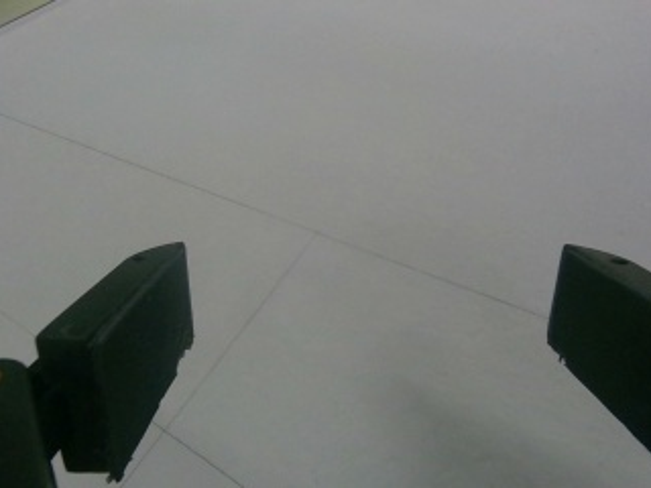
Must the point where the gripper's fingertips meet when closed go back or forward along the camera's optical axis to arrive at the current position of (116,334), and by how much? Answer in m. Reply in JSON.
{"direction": "back", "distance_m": 0.046}

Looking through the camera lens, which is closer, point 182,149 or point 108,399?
point 108,399

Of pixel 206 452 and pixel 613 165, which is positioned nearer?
pixel 206 452

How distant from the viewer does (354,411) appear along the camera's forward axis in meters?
0.137

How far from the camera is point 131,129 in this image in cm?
25.7

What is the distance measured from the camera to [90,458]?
66 millimetres

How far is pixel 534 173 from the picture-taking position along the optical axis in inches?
7.68

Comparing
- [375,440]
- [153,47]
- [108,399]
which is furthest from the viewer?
[153,47]

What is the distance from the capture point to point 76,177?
23.2 cm

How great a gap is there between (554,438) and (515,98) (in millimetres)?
174

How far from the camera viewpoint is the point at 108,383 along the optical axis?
0.064 meters

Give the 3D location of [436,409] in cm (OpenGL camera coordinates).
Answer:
(3.4, -5.1, -13.4)

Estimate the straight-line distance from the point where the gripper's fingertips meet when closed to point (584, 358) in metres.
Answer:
0.052

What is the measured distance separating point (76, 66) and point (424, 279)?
0.303 metres

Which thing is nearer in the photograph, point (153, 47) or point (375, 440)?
point (375, 440)

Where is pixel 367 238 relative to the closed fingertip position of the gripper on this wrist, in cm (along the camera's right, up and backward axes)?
(0.7, 0.9, -6.9)

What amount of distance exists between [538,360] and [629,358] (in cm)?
6.9

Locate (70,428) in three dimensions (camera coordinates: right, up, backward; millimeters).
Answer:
(-37, -27, -64)

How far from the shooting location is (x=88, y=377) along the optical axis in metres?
0.062

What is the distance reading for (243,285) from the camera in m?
0.174

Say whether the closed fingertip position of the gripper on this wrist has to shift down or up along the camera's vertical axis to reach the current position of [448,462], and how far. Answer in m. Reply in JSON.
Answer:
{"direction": "down", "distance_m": 0.055}

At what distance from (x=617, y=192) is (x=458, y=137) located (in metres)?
0.073

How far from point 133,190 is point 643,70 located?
10.90 inches

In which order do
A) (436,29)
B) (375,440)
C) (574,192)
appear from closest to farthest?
(375,440) → (574,192) → (436,29)

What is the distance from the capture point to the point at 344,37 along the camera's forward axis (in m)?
0.299

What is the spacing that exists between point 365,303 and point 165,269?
0.092 m

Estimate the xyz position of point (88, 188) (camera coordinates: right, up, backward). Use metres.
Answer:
(-0.121, 0.029, -0.226)
